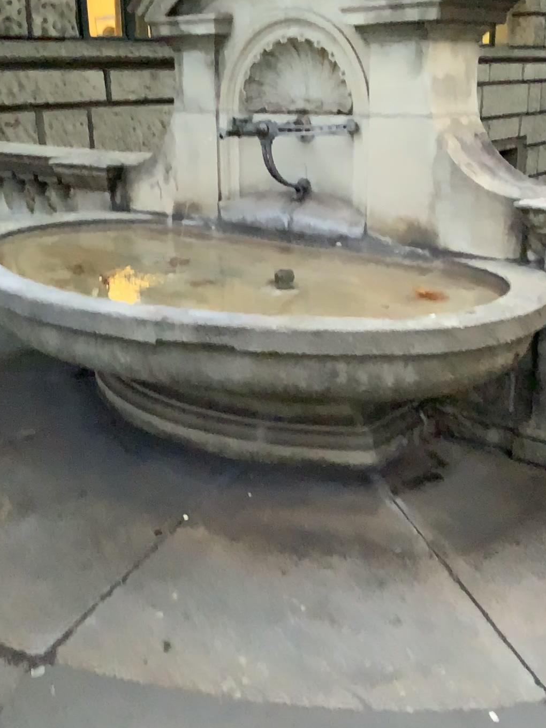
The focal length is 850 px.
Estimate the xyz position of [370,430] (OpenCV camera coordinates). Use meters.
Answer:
(0.40, 0.27, 3.50)

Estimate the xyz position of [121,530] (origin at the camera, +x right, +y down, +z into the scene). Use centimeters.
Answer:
(-54, 59, 305)

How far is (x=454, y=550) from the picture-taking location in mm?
2895

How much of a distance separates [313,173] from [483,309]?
1.47 meters

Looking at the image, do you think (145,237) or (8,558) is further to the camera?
(145,237)

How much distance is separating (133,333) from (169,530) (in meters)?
0.72

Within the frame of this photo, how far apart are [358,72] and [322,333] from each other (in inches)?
60.3

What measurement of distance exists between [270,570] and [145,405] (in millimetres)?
1143

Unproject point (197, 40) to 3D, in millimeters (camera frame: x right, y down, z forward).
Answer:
(-375, -1613, 4155)

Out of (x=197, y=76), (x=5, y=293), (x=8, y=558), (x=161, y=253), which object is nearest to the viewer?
(x=8, y=558)

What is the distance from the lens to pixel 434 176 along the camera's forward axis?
355cm

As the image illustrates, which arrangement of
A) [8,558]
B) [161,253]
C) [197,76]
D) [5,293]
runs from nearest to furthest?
[8,558] < [5,293] < [197,76] < [161,253]

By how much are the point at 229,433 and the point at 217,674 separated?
1.34 meters

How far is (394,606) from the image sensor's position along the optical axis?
8.55 ft

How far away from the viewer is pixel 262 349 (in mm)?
2718

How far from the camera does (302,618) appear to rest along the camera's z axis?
2.56 m

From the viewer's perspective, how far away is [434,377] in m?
2.77

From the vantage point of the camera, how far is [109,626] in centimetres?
253

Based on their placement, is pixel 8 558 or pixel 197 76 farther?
pixel 197 76

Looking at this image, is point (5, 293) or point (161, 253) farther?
point (161, 253)

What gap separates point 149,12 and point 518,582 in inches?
123

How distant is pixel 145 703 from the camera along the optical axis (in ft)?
7.35

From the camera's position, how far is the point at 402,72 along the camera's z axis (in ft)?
11.2
